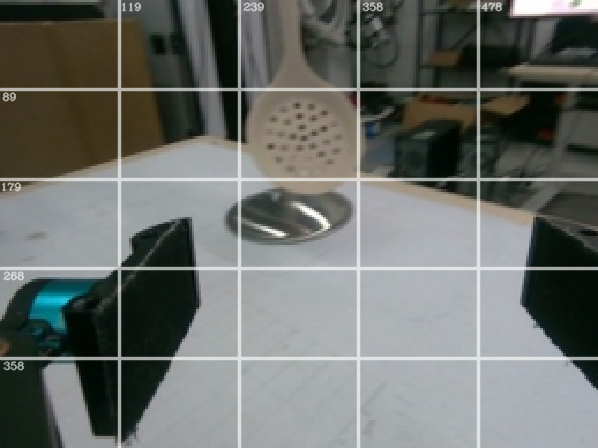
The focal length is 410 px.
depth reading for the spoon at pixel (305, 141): 17.2 in
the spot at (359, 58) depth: 139.1 in
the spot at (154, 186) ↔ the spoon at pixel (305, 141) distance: 10.5 in
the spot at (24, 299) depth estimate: 2.9 in
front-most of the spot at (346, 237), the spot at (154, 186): the spot at (346, 237)
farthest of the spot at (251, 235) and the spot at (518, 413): the spot at (251, 235)
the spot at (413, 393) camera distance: 9.5 in
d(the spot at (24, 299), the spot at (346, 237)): 13.9 in
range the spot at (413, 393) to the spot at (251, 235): 9.4 in
